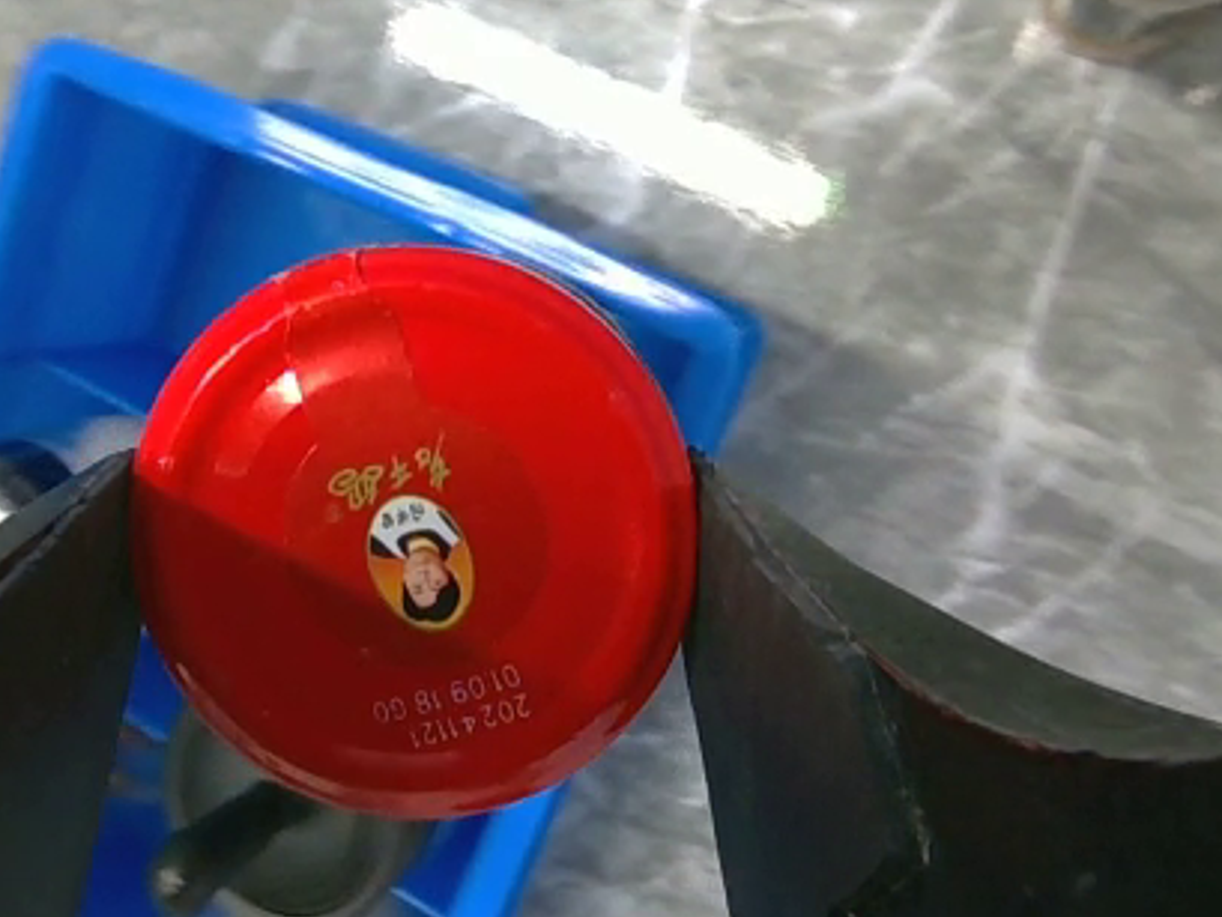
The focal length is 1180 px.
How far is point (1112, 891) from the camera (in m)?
0.05
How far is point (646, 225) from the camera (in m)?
0.34
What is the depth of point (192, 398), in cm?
13.2
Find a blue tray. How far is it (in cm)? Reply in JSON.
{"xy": [150, 192], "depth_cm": 35.9}
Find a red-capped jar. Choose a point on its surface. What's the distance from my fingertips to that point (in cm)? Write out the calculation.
Where the fingertips would meet: pixel (406, 483), depth ≈ 14.9 cm
Red-capped jar: pixel (416, 536), depth ≈ 12.9 cm
Ahead = object depth - fingertip depth = 12.9 - 14.9 = -2.0 cm
Right of the fingertips ≈ 0.2 cm
Down from the fingertips ≈ 0.3 cm
Total distance = √(ahead² + right² + down²) = √((-2.0)² + 0.2² + 0.3²) = 2.0 cm
